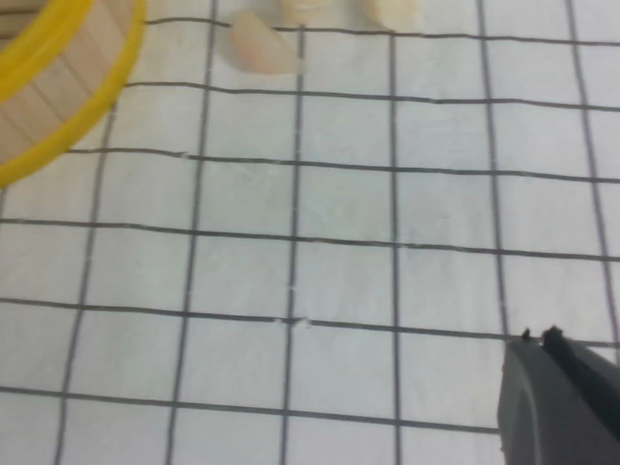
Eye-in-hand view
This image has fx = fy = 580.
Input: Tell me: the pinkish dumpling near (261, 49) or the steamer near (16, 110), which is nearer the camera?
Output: the steamer
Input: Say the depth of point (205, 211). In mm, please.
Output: 288 mm
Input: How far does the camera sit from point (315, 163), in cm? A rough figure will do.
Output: 29 cm
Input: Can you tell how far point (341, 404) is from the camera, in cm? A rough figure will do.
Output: 25 cm
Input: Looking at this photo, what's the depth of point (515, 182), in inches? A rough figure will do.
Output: 11 in
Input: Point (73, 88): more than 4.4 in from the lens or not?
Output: yes
